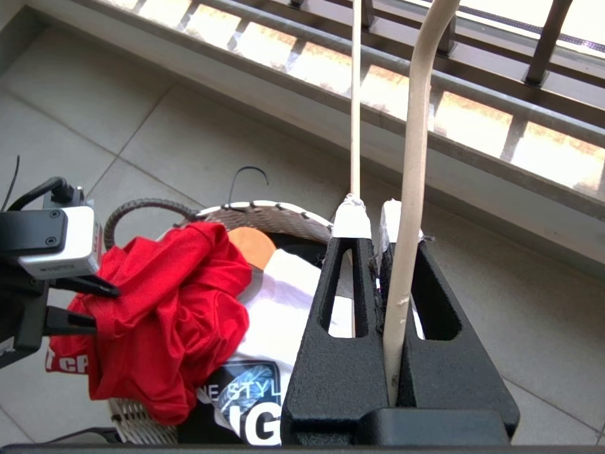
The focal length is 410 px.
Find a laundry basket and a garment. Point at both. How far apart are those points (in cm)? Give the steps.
Laundry basket: at (271, 216), depth ≈ 53.8 cm
Garment: at (173, 325), depth ≈ 39.3 cm
Offset in the image plane ≈ 12.9 cm
Depth offset = 53.8 - 39.3 = 14.5 cm
Total distance = sqrt(offset in the image plane^2 + depth offset^2) = sqrt(12.9^2 + 14.5^2) = 19.4 cm
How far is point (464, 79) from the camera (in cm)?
56.6
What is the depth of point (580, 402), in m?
0.676
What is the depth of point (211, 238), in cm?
45.5
